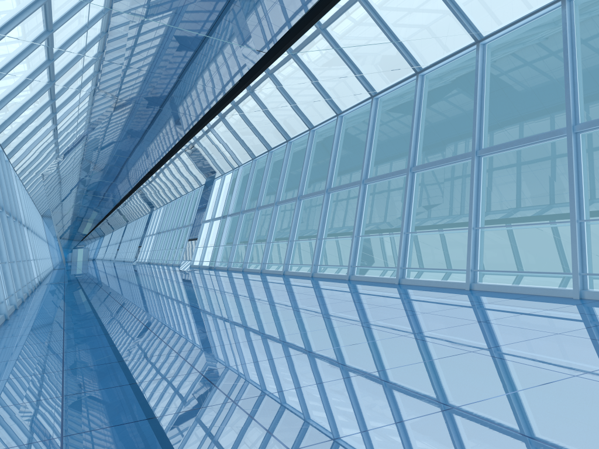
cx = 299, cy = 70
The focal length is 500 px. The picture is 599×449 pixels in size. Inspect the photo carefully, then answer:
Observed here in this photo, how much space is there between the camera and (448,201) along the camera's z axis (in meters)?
44.5

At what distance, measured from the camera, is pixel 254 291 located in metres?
10.4

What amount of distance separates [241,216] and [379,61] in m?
13.7

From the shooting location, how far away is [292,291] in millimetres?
9835

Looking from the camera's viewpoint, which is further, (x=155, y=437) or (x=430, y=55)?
(x=430, y=55)

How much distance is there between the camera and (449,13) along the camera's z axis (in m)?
7.44

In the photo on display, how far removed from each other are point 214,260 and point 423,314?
3539cm

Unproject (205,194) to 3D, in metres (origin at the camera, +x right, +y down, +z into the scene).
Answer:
(-4.57, 6.07, 24.08)

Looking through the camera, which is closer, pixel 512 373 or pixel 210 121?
pixel 512 373

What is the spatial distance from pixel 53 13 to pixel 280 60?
10.6 ft

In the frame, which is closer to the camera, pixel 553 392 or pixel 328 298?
pixel 553 392

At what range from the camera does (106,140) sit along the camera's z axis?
1353cm

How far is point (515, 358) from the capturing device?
12.3 feet

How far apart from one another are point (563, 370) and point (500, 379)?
1.54 feet

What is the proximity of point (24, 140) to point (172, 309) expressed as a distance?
29.4 feet

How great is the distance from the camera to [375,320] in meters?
5.83

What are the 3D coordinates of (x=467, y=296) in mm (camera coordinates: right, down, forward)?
(2464, 3320, 7257)

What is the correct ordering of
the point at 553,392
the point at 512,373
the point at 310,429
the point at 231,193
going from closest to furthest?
the point at 310,429
the point at 553,392
the point at 512,373
the point at 231,193

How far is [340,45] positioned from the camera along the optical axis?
25.0 ft

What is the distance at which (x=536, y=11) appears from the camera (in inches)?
342

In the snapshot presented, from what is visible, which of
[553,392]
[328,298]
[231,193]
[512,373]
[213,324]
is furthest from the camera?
[231,193]

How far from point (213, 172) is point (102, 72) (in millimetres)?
15130

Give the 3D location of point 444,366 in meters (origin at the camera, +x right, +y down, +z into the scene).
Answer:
(1.07, 2.20, 3.67)
